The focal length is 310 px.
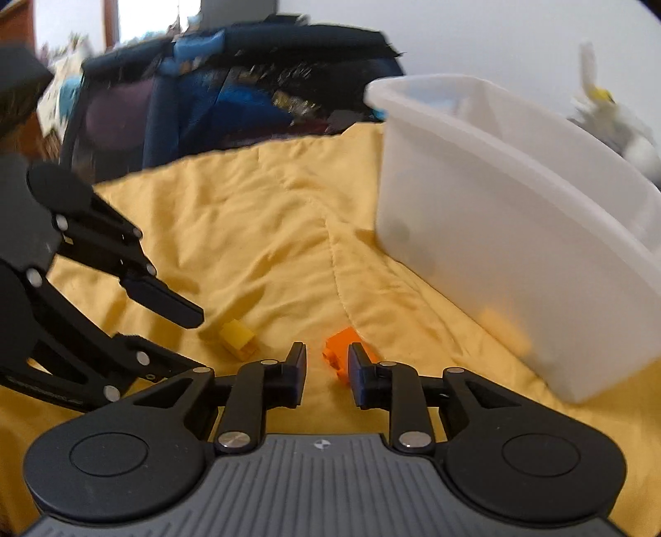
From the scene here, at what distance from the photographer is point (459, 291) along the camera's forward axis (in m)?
0.21

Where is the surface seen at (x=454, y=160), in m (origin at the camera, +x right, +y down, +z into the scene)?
(0.069, -0.065, 0.152)

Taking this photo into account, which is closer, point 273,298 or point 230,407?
point 230,407

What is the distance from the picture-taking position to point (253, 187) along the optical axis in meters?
0.29

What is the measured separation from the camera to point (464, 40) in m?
0.60

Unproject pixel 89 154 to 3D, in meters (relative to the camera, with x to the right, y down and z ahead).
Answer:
(-0.648, -0.339, 0.598)

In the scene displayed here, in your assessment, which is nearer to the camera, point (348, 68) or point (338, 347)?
point (338, 347)

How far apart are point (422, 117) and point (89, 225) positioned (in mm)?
186

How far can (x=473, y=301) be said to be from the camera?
20.4 centimetres

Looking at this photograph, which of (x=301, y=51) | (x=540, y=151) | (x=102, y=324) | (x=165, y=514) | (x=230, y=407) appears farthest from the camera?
(x=301, y=51)

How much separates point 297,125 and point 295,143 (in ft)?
1.54

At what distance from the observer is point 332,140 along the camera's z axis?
36.5 cm

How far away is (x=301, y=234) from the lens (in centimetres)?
24.8

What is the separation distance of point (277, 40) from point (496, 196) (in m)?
0.44

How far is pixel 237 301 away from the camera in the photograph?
0.666 ft

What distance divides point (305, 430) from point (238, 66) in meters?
0.49

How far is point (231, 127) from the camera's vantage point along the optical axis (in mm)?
637
